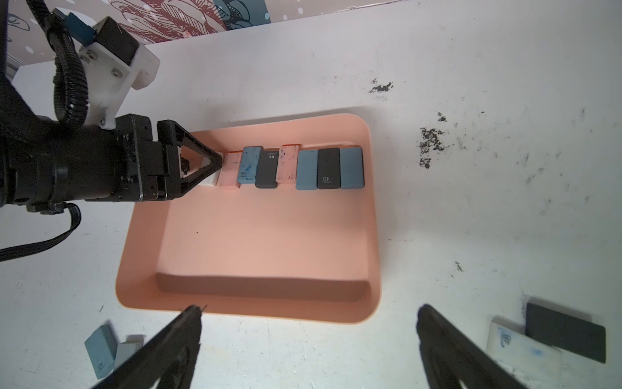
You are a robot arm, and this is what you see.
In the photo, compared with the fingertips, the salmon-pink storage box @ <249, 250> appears higher.
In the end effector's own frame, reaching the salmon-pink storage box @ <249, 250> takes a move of 70 mm to the left, 80 mm down and 134 mm forward.
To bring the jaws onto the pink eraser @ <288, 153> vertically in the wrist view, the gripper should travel 9 mm up.
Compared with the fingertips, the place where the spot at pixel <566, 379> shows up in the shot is lower.
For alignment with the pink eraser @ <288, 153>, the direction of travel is left.
